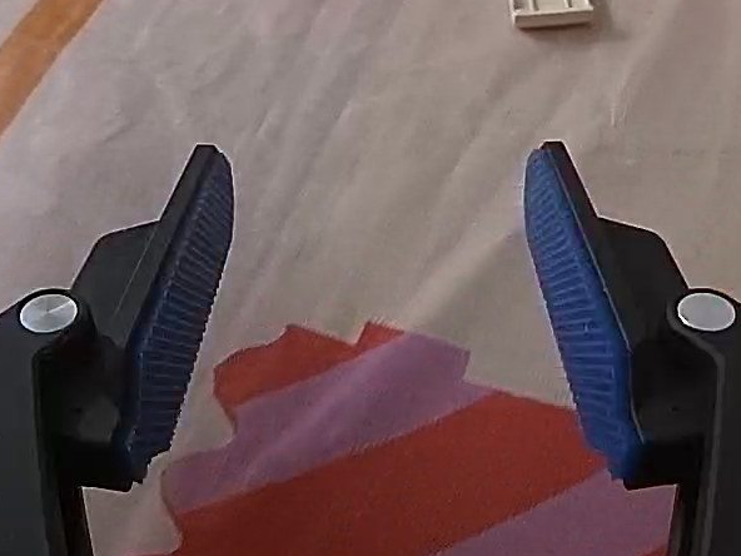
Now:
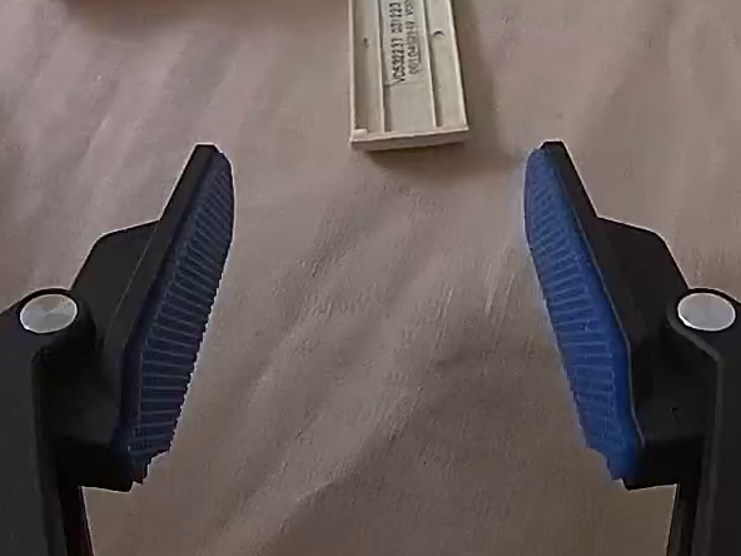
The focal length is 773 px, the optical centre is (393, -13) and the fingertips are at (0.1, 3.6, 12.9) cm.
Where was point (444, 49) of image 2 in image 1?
out of view
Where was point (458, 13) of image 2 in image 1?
out of view
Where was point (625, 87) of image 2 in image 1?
out of view
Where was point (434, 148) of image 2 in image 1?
[567, 26]
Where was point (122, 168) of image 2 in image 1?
[339, 45]
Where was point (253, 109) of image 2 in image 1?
[438, 4]
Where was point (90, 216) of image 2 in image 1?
[314, 76]
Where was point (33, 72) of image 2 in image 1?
out of view
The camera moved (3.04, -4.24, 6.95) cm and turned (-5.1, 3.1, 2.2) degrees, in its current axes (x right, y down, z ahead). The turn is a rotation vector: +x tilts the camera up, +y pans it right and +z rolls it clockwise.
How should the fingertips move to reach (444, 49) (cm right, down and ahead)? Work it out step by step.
In image 1: out of view, so can't triangulate
Depth ≈ 16.9 cm
Right of the camera = (x − centre x) × depth ÷ focal length = (444 − 393) × 16.9 ÷ 773 = 1.1 cm
Down from the camera = (y − centre y) × depth ÷ focal length = (49 − (-13)) × 16.9 ÷ 773 = 1.4 cm
Offset = (right, down, depth) − fingertips = (1.1, 1.4, 16.9) − (0.1, 3.6, 12.9) = (1.0, -2.2, 4.0) cm
Would closing now pinch that exact spot? no
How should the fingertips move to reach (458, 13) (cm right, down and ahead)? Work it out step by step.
In image 1: out of view, so can't triangulate
Depth ≈ 17.6 cm
Right of the camera = (x − centre x) × depth ÷ focal length = (458 − 393) × 17.6 ÷ 773 = 1.5 cm
Down from the camera = (y − centre y) × depth ÷ focal length = (13 − (-13)) × 17.6 ÷ 773 = 0.6 cm
Offset = (right, down, depth) − fingertips = (1.5, 0.6, 17.6) − (0.1, 3.6, 12.9) = (1.4, -3.0, 4.7) cm
Would closing now pinch that exact spot? no
